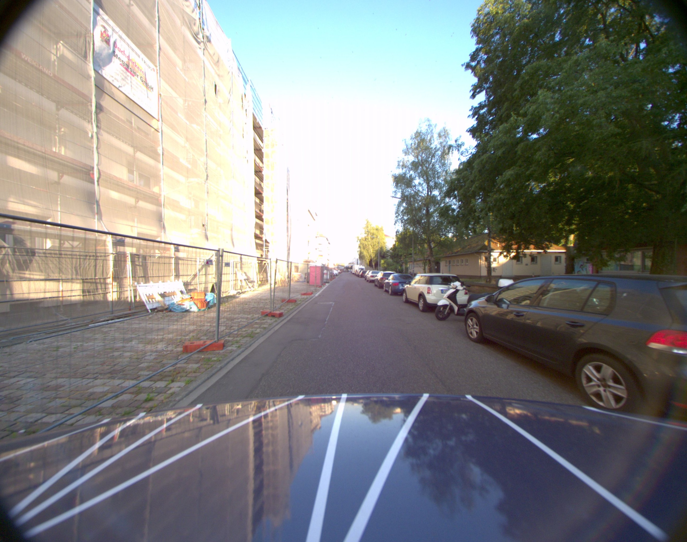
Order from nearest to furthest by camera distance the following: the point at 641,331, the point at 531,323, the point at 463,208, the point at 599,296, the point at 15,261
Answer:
the point at 641,331
the point at 599,296
the point at 531,323
the point at 15,261
the point at 463,208

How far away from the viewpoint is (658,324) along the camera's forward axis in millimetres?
2181

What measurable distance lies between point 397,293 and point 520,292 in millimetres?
10053

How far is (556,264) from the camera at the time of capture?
86.7 ft

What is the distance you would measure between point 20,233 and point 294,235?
29.4 metres

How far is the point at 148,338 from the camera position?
5.94m

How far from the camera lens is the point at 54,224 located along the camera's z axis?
734 centimetres

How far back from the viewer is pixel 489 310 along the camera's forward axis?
14.2ft

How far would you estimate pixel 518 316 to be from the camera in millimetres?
3815

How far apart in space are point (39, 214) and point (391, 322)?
31.2ft

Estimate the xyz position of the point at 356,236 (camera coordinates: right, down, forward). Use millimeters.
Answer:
(3545, -10951, 72027)

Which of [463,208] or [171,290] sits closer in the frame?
[171,290]

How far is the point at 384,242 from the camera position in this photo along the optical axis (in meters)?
76.0

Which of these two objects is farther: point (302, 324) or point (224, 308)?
point (224, 308)

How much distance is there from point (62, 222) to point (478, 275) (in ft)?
101

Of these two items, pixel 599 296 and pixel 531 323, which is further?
pixel 531 323

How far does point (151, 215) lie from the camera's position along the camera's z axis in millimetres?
10960

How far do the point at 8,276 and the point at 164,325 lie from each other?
12.6 feet

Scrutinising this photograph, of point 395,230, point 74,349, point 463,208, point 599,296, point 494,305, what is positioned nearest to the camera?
point 599,296

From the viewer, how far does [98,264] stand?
917cm

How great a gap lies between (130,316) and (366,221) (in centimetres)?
6668

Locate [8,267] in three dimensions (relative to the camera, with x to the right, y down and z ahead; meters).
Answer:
(-8.78, -0.16, 6.30)

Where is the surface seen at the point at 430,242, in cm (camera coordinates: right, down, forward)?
(884, -325, 2493)
